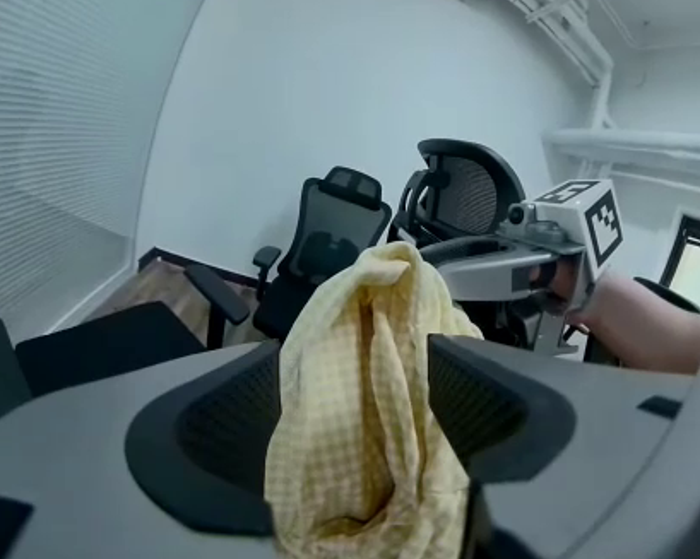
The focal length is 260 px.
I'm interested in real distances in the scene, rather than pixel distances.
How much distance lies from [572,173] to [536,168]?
1.833 ft

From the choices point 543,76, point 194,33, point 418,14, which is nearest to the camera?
point 194,33

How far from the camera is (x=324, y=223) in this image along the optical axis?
137.6 cm

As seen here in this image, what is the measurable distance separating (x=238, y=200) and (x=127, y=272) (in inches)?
33.79

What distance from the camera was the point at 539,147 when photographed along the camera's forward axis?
1.767m

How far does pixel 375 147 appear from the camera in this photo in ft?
5.037

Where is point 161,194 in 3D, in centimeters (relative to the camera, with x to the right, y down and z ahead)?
(-120.3, -48.4, 136.0)

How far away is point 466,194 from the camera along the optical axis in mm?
395

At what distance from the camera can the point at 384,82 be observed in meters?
1.346

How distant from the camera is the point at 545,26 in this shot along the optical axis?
1.051m

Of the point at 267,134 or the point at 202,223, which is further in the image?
the point at 202,223

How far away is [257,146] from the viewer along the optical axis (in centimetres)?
138.1

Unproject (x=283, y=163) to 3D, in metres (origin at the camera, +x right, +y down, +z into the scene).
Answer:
(-0.425, -0.714, 1.465)

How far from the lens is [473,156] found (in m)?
0.340

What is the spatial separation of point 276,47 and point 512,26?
1.951 metres

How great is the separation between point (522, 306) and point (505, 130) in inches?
84.87

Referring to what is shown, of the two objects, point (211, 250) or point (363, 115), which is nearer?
point (363, 115)
